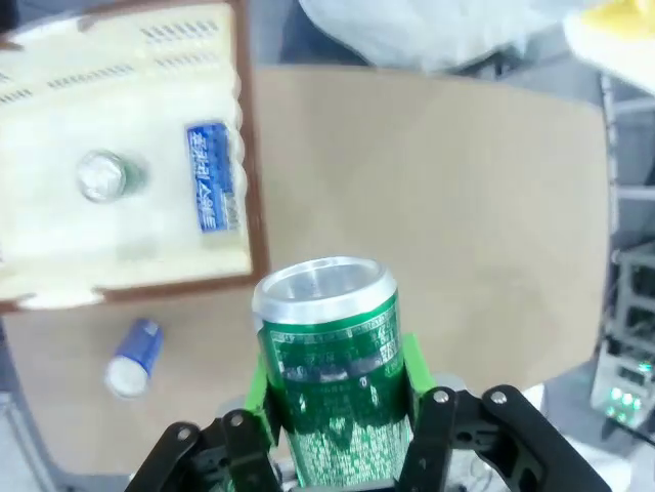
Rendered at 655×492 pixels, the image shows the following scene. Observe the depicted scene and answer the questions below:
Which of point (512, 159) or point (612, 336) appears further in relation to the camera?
point (612, 336)

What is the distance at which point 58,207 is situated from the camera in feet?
1.338

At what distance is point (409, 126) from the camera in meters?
0.531

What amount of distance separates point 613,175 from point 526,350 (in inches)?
84.68

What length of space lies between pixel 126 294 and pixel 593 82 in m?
2.474

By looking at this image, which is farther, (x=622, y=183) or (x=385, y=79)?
(x=622, y=183)

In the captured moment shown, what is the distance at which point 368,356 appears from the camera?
0.355 ft

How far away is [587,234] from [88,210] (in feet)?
2.998

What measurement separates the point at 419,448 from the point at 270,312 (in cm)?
5.8

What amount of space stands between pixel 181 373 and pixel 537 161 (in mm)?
703

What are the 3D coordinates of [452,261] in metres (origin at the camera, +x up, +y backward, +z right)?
(-0.016, -0.582, 0.202)

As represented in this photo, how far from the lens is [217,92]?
44.1 cm

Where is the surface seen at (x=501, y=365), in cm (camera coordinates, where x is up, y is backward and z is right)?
(-22.1, -64.8, 33.8)

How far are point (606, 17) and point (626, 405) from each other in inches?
111.21

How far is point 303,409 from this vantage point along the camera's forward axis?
0.364ft

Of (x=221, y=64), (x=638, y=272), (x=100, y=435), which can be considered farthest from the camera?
(x=638, y=272)

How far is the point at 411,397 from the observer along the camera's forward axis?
114 millimetres

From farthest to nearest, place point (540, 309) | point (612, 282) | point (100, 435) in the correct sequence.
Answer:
point (612, 282) > point (540, 309) > point (100, 435)

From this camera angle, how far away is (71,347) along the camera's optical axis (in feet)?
1.436

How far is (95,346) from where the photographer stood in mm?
449

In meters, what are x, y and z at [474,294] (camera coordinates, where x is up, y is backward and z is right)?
(-0.073, -0.603, 0.251)

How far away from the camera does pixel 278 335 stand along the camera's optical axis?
0.109 meters

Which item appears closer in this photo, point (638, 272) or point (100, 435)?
point (100, 435)
